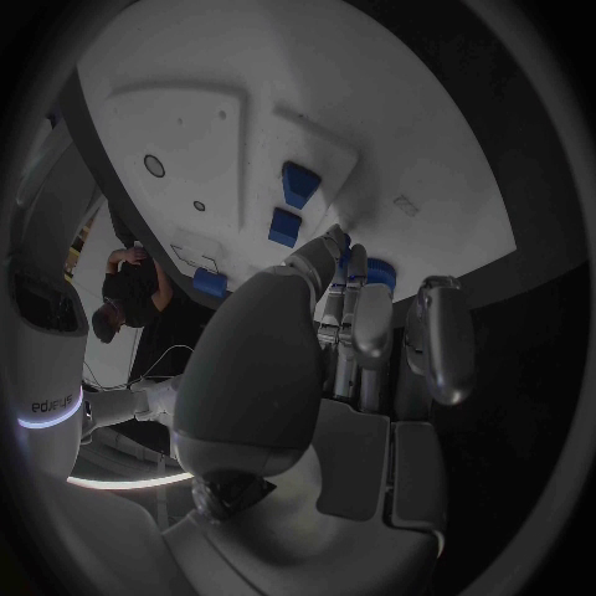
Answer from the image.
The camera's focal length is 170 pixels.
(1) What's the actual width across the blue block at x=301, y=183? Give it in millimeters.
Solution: approx. 18 mm
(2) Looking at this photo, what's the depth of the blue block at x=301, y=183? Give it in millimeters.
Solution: approx. 89 mm
